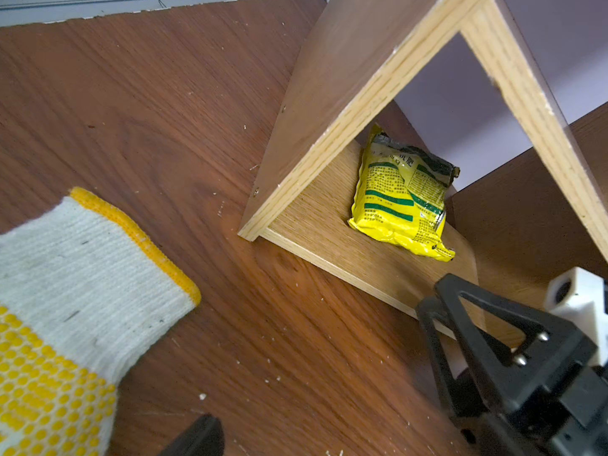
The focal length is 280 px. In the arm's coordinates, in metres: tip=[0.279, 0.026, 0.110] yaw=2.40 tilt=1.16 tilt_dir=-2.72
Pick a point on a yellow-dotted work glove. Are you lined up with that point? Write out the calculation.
Yellow-dotted work glove: pixel (29, 317)
Where the gripper would land, going straight down: (228, 418)
Offset right in the picture ≈ -0.093 m
Offset up in the picture ≈ 0.032 m
Picture right, in the arm's axes = (cos(yaw), sin(yaw)) = (cos(2.40), sin(2.40)) = (-0.737, 0.675)
Picture up, in the arm's axes = (-sin(yaw), cos(yaw)) = (-0.675, -0.737)
Move = offset right × picture right + offset up × picture up = -0.093 × (-0.737, 0.675) + 0.032 × (-0.675, -0.737) = (0.047, -0.086) m
New position = tip + move = (0.279, 0.026) + (0.047, -0.086) = (0.326, -0.060) m
Length of the move = √(0.047² + (-0.086)²) = 0.098 m
Lined up (within 0.02 m)? 0.098 ≥ 0.02, so no
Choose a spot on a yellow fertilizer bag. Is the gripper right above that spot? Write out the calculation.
Yellow fertilizer bag: pixel (403, 195)
Where the gripper would land, going straight down: (228, 418)
Offset right in the picture ≈ 0.106 m
Offset up in the picture ≈ 0.172 m
Picture right, in the arm's axes = (cos(yaw), sin(yaw)) = (cos(2.40), sin(2.40)) = (-0.737, 0.675)
Picture up, in the arm's axes = (-sin(yaw), cos(yaw)) = (-0.675, -0.737)
Move = offset right × picture right + offset up × picture up = 0.106 × (-0.737, 0.675) + 0.172 × (-0.675, -0.737) = (-0.194, -0.055) m
New position = tip + move = (0.279, 0.026) + (-0.194, -0.055) = (0.085, -0.029) m
Length of the move = √((-0.194)² + (-0.055)²) = 0.202 m
Lined up (within 0.02 m)? 0.202 ≥ 0.02, so no
